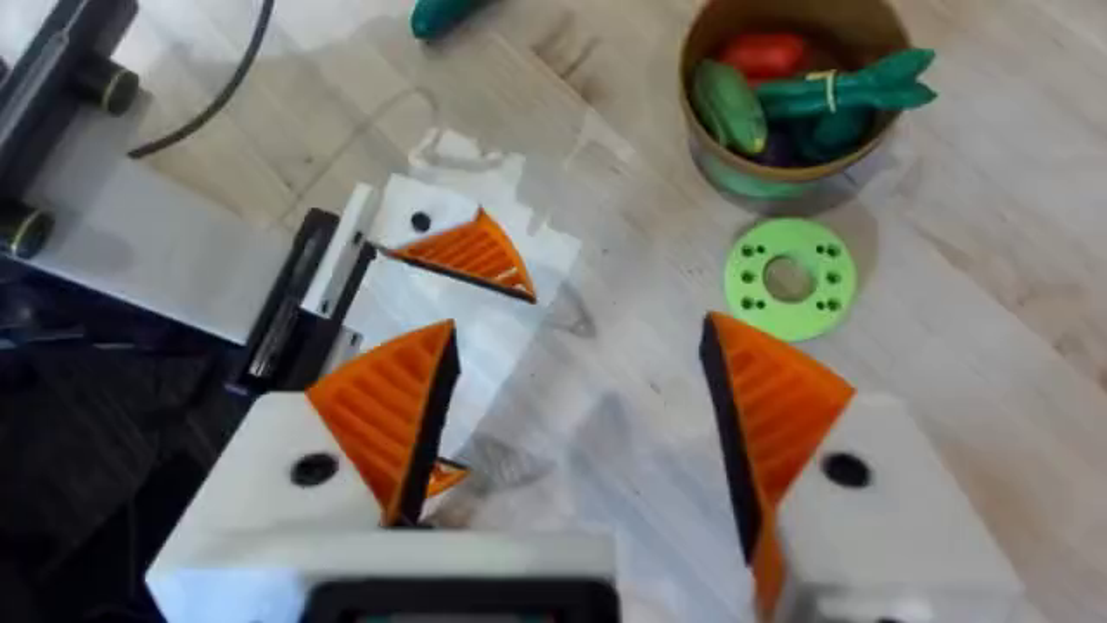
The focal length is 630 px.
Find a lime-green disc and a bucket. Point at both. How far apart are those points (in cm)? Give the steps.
Lime-green disc: pixel (793, 239), depth ~ 44.9 cm
Bucket: pixel (851, 28), depth ~ 41.6 cm
Offset in the image plane ~ 13.8 cm
Depth offset = 44.9 - 41.6 = 3.3 cm
Total distance = sqrt(offset in the image plane**2 + depth offset**2) = sqrt(13.8**2 + 3.3**2) = 14.2 cm
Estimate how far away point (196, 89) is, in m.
0.58
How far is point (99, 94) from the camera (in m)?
0.23
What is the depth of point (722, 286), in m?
0.47
